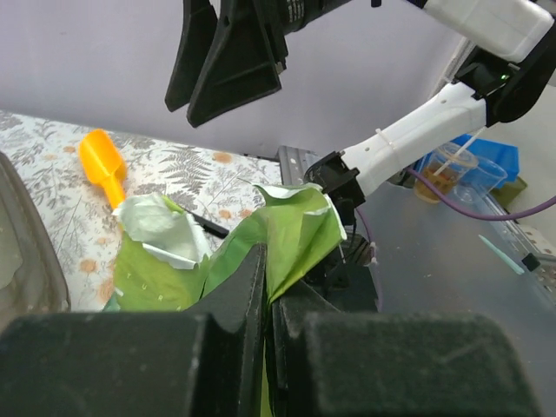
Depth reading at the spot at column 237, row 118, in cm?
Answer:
73.5 cm.
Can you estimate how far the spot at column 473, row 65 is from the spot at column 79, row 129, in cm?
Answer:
67.7 cm.
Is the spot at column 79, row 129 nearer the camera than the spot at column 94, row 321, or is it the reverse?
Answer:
The spot at column 94, row 321.
